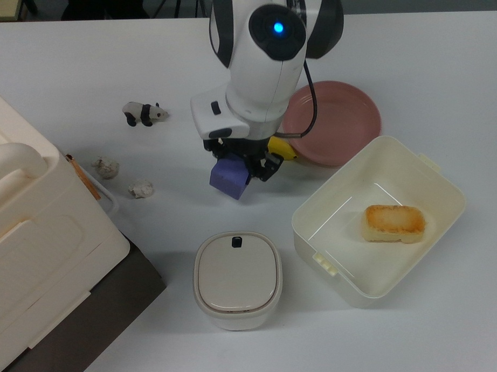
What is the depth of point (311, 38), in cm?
63.8
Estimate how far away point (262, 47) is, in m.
0.54
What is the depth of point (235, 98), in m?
0.62
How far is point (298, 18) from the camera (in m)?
0.56
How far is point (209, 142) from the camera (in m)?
0.79
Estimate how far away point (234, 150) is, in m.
0.72
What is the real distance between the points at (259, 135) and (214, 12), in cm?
16.9
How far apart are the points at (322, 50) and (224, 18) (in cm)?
14.5
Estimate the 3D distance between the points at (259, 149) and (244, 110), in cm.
10.8
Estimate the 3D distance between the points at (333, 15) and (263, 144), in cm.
20.7
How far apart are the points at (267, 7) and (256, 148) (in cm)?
22.1
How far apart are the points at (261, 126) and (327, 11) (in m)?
0.17
